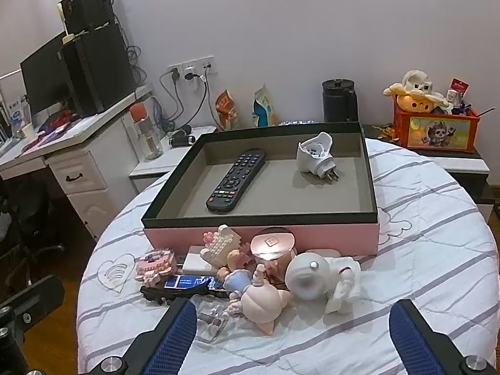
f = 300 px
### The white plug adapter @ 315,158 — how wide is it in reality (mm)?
52 millimetres

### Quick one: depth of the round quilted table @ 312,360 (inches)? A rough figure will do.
10 inches

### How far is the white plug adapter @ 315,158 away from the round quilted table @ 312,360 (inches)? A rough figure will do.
11 inches

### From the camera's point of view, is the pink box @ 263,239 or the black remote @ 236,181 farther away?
the black remote

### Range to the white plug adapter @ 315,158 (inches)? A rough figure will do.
17 inches

